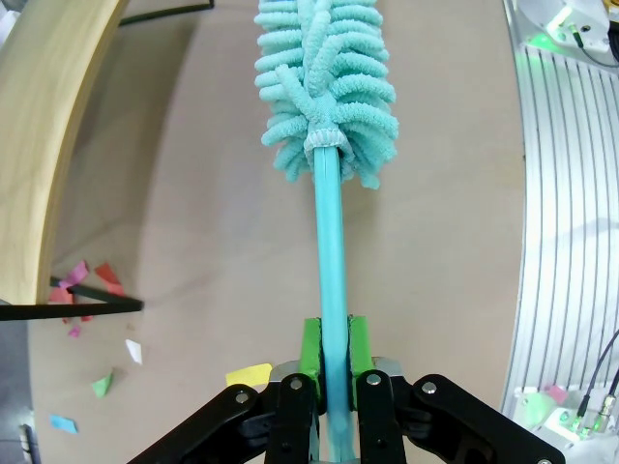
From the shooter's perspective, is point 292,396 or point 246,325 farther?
point 246,325

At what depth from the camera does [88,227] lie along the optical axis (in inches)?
14.74

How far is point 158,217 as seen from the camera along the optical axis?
14.34 inches

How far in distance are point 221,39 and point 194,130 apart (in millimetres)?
132

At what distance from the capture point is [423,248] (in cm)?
33.2

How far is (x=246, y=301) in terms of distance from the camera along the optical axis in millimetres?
342

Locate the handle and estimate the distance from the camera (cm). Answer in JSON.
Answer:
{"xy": [329, 251], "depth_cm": 12.6}

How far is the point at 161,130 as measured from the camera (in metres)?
0.379

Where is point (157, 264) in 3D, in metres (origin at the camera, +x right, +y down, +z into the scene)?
(-0.170, 0.029, 0.358)

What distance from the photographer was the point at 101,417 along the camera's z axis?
1.124 ft

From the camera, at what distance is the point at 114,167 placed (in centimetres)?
38.0

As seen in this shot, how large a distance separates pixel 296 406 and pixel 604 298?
581 mm

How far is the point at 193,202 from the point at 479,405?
13.31 inches

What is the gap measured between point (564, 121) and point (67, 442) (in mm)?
926

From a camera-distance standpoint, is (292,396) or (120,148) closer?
(292,396)

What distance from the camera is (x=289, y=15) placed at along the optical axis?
137 mm

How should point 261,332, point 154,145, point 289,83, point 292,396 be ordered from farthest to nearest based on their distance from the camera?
point 154,145 → point 261,332 → point 289,83 → point 292,396

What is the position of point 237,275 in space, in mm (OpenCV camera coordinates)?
(-76, 37, 346)
